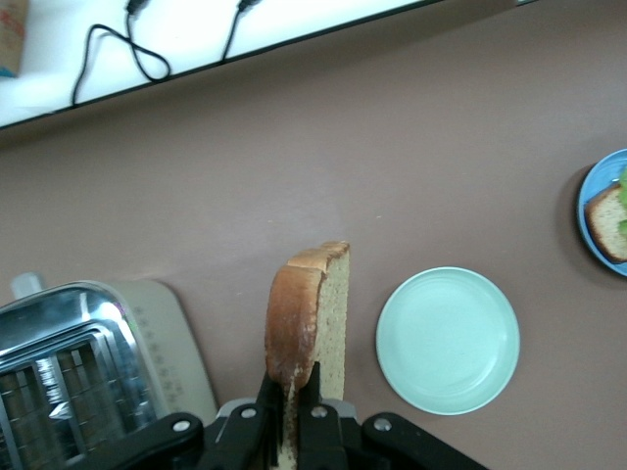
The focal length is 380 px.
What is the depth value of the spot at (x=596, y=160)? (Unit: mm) approx. 579 millimeters
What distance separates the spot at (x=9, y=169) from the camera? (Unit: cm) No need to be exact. approx. 53 centimeters
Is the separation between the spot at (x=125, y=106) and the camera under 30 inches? yes
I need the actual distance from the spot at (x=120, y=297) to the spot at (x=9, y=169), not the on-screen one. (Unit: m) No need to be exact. approx. 0.34 meters
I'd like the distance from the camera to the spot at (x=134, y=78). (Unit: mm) approx. 554 millimeters
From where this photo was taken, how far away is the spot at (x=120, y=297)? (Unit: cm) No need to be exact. approx. 36 centimeters
